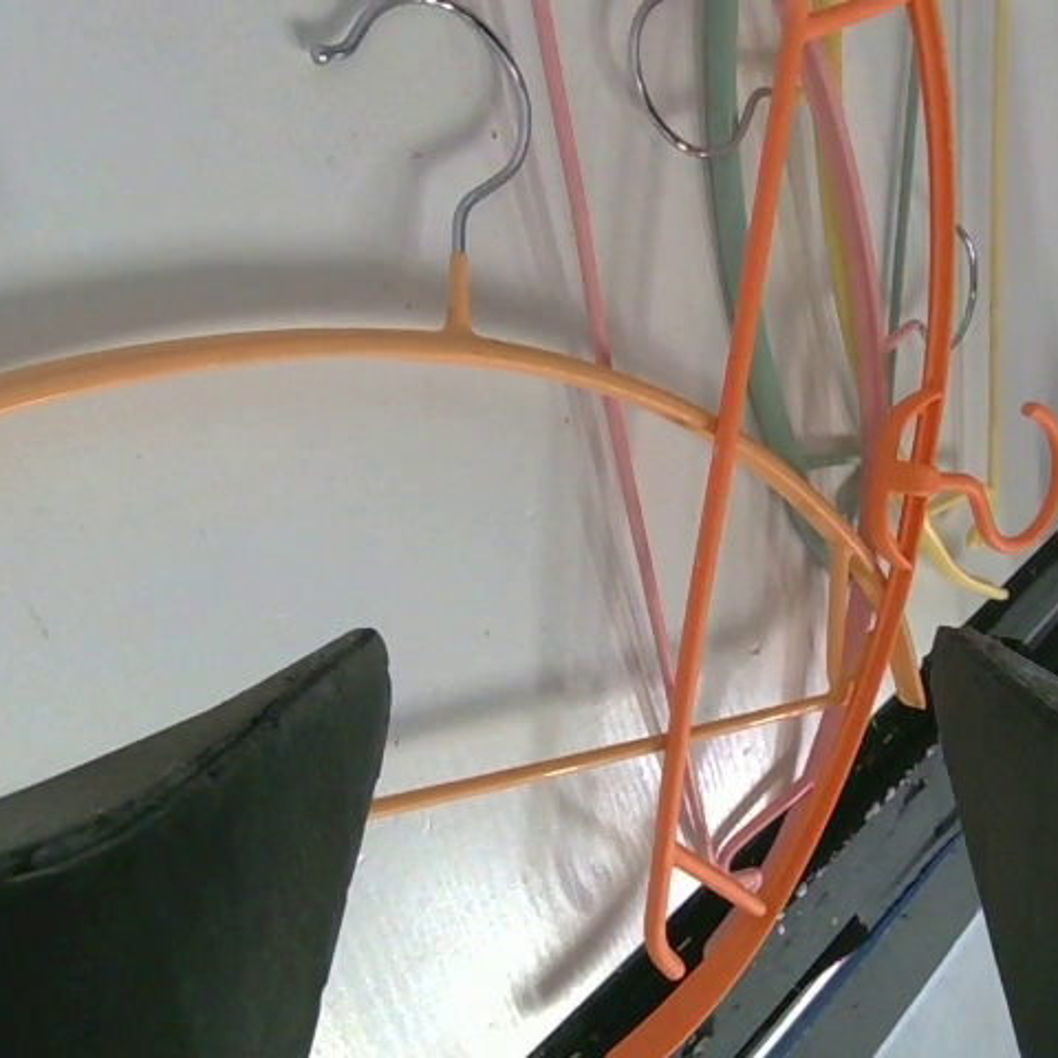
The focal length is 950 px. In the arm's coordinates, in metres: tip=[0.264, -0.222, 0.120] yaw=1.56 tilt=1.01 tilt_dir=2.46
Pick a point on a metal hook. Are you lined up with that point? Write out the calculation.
Metal hook: at (325, 54)
Spot straight below the gripper: (338, 557)
Gap right in the image ≈ 0.002 m
Gap up in the image ≈ 0.115 m
Image right, in the arm's axes = (cos(yaw), sin(yaw)) = (cos(1.56), sin(1.56)) = (0.011, 1.000)
Image up, in the arm's axes = (-sin(yaw), cos(yaw)) = (-1.000, 0.011)
Move = gap right × image right + gap up × image up = 0.002 × (0.011, 1.000) + 0.115 × (-1.000, 0.011) = (-0.115, 0.003) m
Target = tip + move = (0.264, -0.222) + (-0.115, 0.003) = (0.149, -0.219) m
Distance to move = √((-0.115)² + 0.003²) = 0.115 m
Lined up (within 0.02 m)? 0.115 ≥ 0.02, so no
